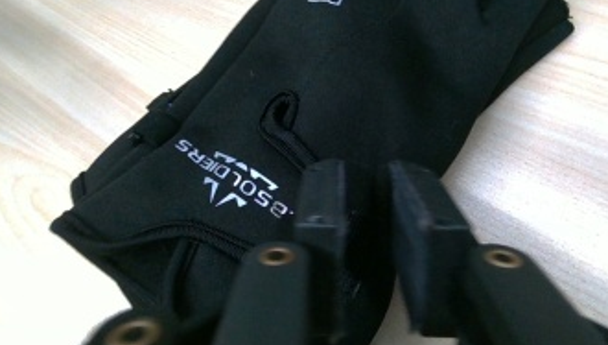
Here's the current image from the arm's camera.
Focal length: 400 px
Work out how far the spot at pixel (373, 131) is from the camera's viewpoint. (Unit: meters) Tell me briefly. From the lens, the spot at pixel (373, 131) is about 0.11 meters away.
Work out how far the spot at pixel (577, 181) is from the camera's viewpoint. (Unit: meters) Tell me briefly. From the lens, the spot at pixel (577, 181) is about 0.12 meters away.
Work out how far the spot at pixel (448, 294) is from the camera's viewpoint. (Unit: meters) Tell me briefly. From the lens, the spot at pixel (448, 294) is about 0.07 meters away.
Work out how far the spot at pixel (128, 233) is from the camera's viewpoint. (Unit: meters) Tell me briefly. From the lens, the spot at pixel (128, 233) is about 0.10 meters away.
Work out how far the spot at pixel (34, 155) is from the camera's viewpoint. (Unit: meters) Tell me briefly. From the lens, the spot at pixel (34, 155) is about 0.19 meters away.
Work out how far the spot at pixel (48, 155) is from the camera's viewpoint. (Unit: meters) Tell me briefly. From the lens, the spot at pixel (48, 155) is about 0.19 meters away.
